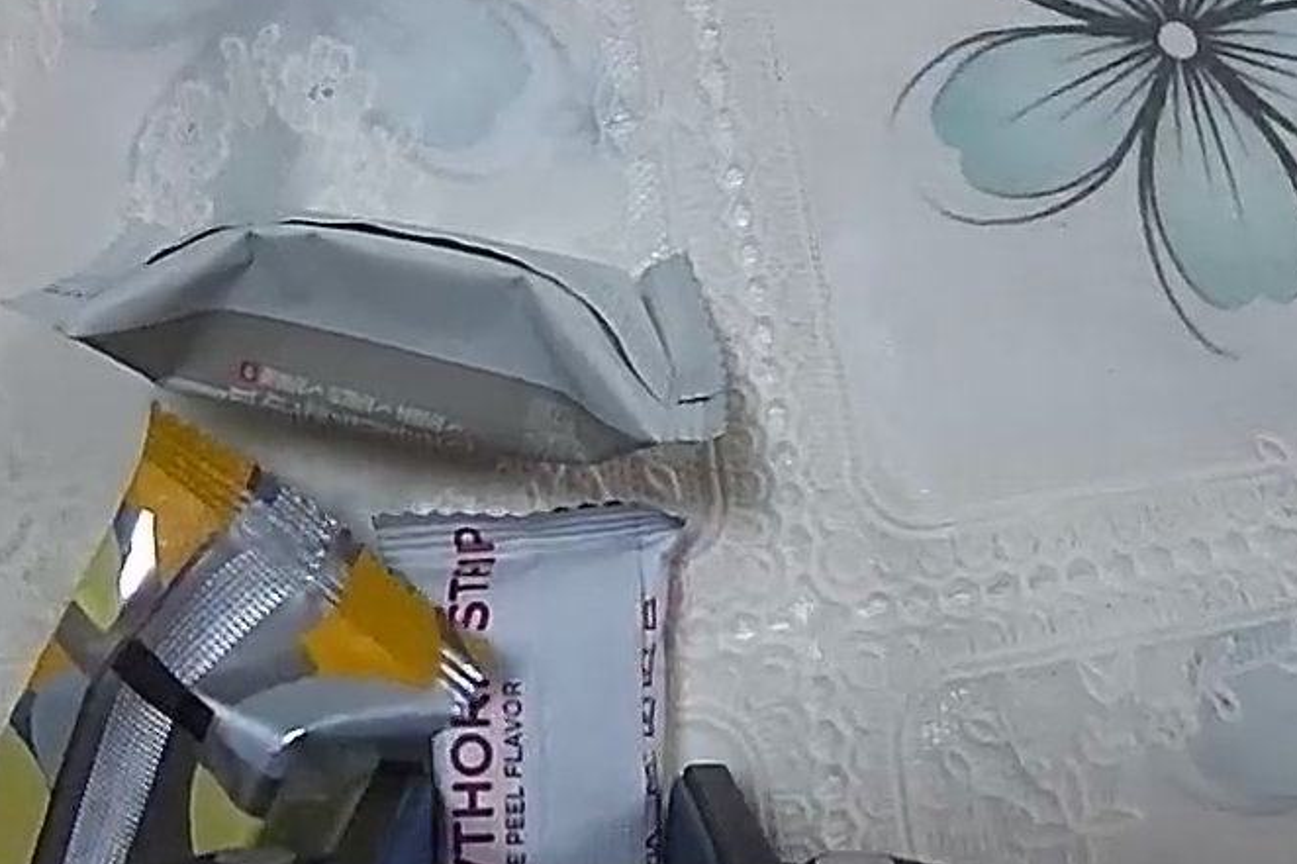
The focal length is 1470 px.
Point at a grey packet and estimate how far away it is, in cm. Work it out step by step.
Position in the image: (334, 320)
Endpoints: (27, 294), (722, 369)
Size in the image = √((722 - 27)² + (369 - 294)²) = 699 px
Physical size ≈ 8.4 cm
Depth = focal length × physical size / size in the image = 1470 × 8.4 / 699 = 17.7 cm
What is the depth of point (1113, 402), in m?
0.174
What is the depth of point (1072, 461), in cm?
17.3
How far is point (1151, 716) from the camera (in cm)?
16.6
